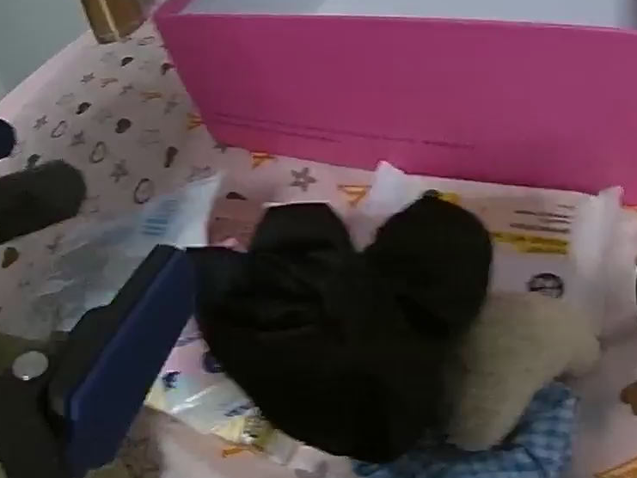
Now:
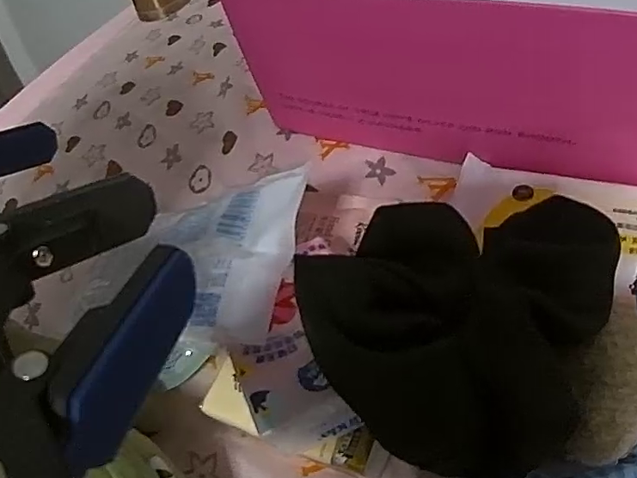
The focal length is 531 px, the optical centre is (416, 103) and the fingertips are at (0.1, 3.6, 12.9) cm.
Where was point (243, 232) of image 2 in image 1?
[163, 233]
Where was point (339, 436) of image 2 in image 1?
[244, 417]
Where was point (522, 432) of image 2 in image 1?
[392, 416]
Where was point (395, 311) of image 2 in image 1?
[276, 301]
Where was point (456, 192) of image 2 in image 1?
[369, 197]
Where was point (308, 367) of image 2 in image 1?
[209, 353]
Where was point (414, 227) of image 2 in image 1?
[298, 226]
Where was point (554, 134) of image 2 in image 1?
[461, 141]
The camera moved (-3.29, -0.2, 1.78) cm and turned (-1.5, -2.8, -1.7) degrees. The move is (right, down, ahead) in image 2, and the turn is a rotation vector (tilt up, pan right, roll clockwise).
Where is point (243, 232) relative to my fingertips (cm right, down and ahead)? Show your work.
Same point in image 1: (163, 233)
Lens distortion: too large to triangulate
Estimated depth ≈ 19.4 cm
Right of the camera ≈ -6.7 cm
Down from the camera ≈ 5.0 cm
From the fingertips = (right, down, depth) - fingertips = (-6.7, 5.0, 19.4) - (0.1, 3.6, 12.9) = (-6.8, 1.4, 6.5) cm
Would closing now pinch that exact spot? no
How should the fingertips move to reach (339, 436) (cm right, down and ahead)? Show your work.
Same point in image 1: (244, 417)
Lens distortion: too large to triangulate
Estimated depth ≈ 14.9 cm
Right of the camera ≈ -2.6 cm
Down from the camera ≈ 11.0 cm
From the fingertips = (right, down, depth) - fingertips = (-2.6, 11.0, 14.9) - (0.1, 3.6, 12.9) = (-2.7, 7.4, 2.0) cm
Would closing now pinch that exact spot? no
